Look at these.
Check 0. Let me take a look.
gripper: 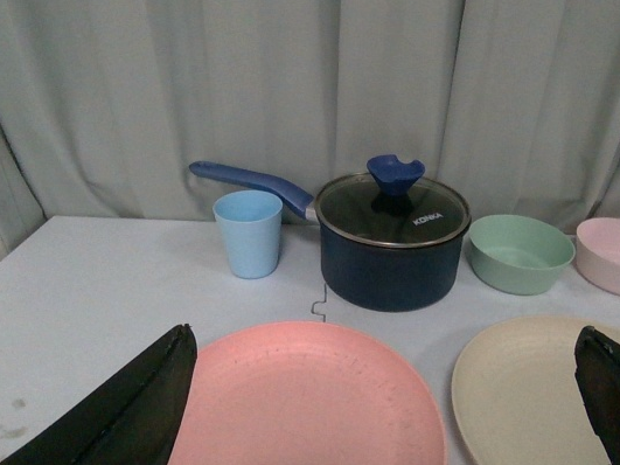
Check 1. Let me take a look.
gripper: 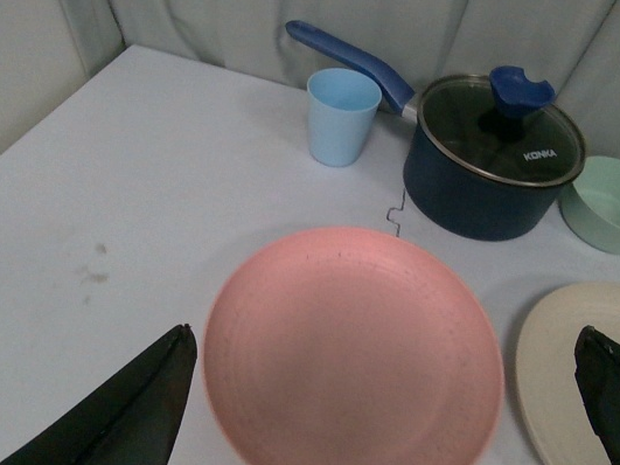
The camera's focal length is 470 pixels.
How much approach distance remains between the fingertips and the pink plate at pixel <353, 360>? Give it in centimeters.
19.0
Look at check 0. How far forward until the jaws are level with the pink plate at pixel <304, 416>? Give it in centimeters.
17.7
